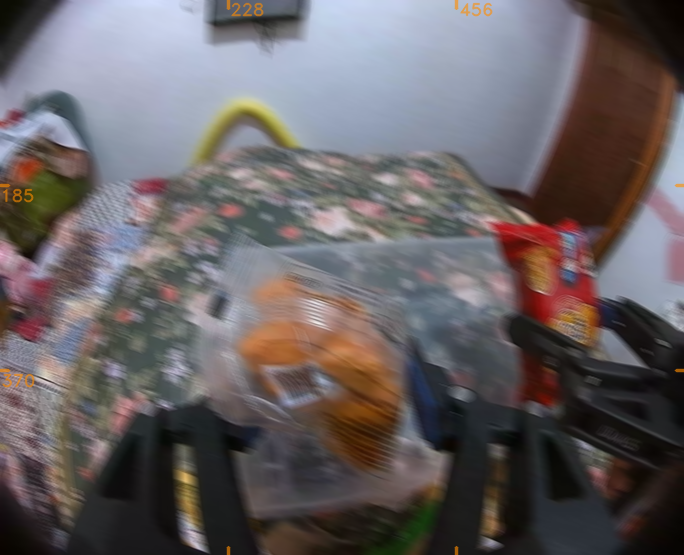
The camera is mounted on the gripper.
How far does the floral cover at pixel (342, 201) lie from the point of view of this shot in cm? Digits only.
35.6

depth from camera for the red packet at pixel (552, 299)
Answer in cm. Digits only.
10.9

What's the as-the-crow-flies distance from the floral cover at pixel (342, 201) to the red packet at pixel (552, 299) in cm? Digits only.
29.6

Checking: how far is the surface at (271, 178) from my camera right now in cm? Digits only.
37.3

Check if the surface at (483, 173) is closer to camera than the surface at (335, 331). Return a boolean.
False

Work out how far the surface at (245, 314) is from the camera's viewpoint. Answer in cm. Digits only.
8.0

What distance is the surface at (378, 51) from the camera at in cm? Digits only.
88.5

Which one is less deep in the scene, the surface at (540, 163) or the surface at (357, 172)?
surface at (357, 172)

